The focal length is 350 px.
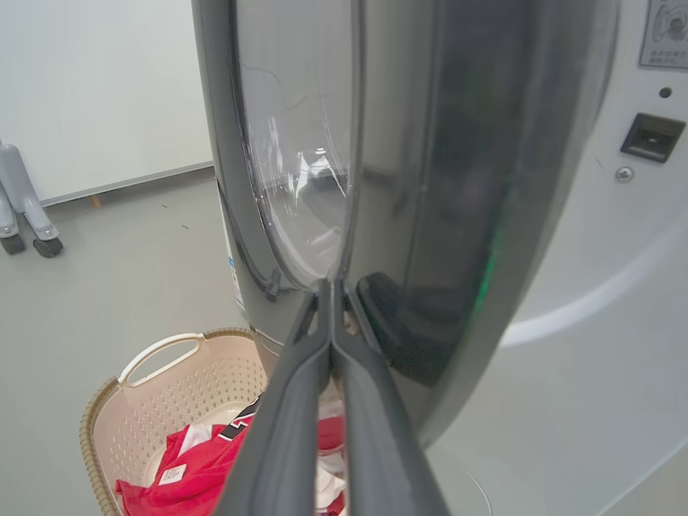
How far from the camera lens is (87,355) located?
607mm

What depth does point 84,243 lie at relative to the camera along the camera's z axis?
3.197 ft

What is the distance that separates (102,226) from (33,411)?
2.384ft

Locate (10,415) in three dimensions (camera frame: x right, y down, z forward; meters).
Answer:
(-0.536, 0.251, 0.487)

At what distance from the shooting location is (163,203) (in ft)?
4.092

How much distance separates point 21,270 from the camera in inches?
33.18

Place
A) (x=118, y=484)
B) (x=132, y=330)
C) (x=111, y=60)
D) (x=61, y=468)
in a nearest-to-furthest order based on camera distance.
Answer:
(x=118, y=484) < (x=61, y=468) < (x=132, y=330) < (x=111, y=60)

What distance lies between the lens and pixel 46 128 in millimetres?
911

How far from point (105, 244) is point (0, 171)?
0.330 meters

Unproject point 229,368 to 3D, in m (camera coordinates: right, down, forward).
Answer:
(-0.168, 0.159, 0.488)

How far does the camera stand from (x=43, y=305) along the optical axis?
0.723 meters

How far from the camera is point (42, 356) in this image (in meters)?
0.595

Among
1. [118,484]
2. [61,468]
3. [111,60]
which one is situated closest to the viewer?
[118,484]

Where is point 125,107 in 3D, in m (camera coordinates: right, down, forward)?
(-0.655, -0.450, 1.019)

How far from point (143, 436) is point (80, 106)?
0.979 metres

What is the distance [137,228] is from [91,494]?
33.22 inches

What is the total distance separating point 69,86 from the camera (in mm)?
913

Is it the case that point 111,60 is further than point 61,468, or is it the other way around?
point 111,60

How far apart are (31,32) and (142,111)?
307mm

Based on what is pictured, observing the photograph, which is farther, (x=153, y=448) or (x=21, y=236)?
(x=21, y=236)

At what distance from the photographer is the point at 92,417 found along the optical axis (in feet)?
1.120

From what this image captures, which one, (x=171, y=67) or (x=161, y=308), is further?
(x=171, y=67)

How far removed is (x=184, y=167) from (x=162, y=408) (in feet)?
3.287
